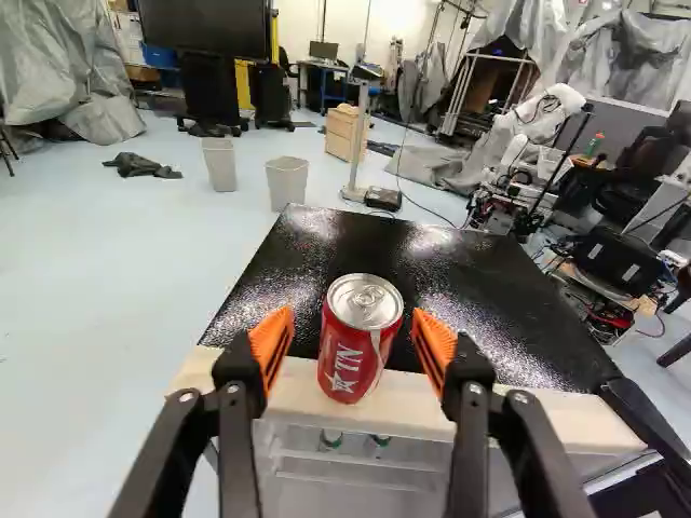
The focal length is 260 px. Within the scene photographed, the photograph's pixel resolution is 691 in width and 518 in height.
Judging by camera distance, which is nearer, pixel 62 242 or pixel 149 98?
pixel 62 242

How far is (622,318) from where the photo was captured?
123.9 cm

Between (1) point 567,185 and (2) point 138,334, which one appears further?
(1) point 567,185

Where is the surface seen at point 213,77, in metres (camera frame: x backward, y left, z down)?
(-3.262, 1.810, -2.481)

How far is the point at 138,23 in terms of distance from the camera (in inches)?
136.85

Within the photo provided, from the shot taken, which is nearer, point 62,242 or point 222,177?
point 62,242

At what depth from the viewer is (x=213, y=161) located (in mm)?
2114

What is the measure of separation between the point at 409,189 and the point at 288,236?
273.1cm

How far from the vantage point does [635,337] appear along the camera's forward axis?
1556 millimetres

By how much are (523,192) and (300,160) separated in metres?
1.73

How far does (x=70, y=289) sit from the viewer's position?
4.029 ft

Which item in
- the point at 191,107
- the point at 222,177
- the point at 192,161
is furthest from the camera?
the point at 191,107

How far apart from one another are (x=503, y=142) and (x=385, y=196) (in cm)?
117.0

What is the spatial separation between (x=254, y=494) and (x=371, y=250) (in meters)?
0.36

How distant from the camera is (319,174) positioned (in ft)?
9.73

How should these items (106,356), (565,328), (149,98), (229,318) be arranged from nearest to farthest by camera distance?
(229,318), (565,328), (106,356), (149,98)

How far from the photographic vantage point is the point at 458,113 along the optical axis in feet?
15.37

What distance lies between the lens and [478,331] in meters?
0.31

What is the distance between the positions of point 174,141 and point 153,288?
2810 millimetres

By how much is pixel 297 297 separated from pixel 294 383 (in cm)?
11.5

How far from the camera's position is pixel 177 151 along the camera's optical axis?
2933mm

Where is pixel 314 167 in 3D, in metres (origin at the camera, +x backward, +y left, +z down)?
(-3.126, 0.485, -1.247)

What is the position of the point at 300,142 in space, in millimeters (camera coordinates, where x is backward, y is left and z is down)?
(-3962, 830, -1964)
